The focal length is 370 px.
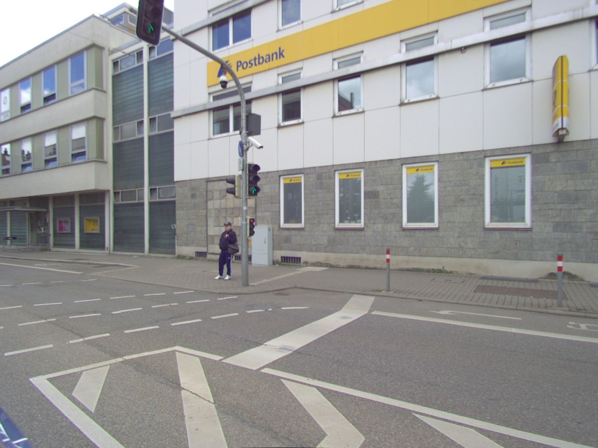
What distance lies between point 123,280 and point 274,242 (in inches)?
210

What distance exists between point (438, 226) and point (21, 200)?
29.5m

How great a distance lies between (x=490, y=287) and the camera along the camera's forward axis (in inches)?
355

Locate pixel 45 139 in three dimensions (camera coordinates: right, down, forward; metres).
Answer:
(-16.63, -5.39, 23.79)

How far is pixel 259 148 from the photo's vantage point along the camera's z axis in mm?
9194

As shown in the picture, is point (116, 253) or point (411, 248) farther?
point (116, 253)

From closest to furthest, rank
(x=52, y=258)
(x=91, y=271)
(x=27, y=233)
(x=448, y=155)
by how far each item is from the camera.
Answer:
(x=448, y=155)
(x=91, y=271)
(x=52, y=258)
(x=27, y=233)

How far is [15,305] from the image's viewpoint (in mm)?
7429

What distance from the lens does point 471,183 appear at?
34.8 ft

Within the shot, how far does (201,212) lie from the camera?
16.1m

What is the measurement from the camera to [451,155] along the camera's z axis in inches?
427

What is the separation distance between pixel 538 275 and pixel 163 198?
1616cm

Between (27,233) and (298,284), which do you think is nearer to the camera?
(298,284)

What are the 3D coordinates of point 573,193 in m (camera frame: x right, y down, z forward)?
(6.75, -0.74, 9.43)

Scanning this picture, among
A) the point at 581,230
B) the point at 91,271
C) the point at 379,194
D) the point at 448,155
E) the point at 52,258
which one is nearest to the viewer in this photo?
the point at 581,230

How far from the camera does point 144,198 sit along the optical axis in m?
19.5

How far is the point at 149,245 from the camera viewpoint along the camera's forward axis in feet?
63.7

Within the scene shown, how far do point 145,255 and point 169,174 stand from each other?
4.45 metres

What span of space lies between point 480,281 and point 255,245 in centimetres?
772

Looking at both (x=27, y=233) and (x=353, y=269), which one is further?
(x=27, y=233)

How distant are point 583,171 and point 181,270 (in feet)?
40.3

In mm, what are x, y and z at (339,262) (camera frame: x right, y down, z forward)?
(1376, 1277, 12691)

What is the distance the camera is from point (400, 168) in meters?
11.6
